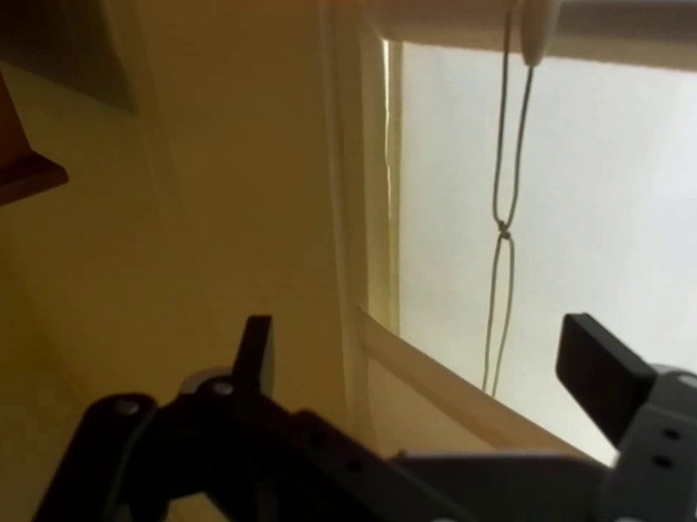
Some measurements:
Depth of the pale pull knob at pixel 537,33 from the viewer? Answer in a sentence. Looking through the camera, the pale pull knob at pixel 537,33 is about 17.6 cm away.
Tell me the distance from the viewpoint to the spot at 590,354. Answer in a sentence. The spot at 590,354 appears at a camera distance of 14.5 cm.
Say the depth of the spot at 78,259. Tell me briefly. The depth of the spot at 78,259 is 78.3 cm.
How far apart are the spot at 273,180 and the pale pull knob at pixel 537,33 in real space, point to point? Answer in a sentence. The vector from the spot at 273,180 to the pale pull knob at pixel 537,33 has a length of 16.1 cm.
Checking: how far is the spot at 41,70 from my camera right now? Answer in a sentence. In camera coordinates, the spot at 41,70 has a depth of 51.3 cm.
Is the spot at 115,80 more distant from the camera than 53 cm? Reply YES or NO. NO
